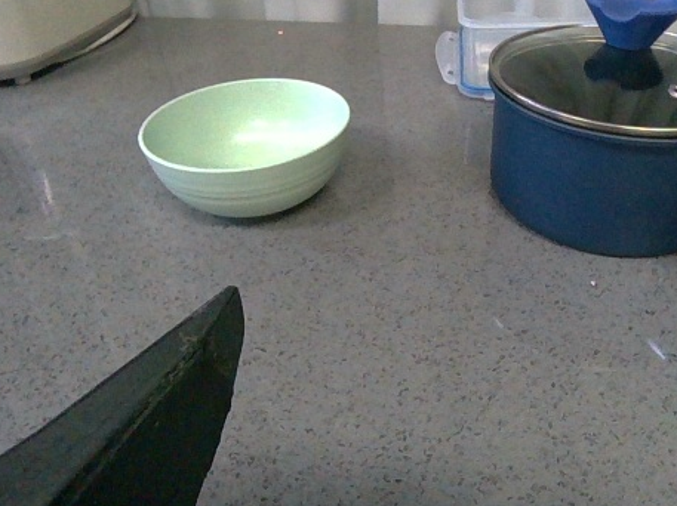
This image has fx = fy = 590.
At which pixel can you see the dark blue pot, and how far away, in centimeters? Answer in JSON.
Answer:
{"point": [627, 157], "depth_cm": 31}
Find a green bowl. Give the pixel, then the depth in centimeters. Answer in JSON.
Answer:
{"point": [245, 144], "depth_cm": 44}
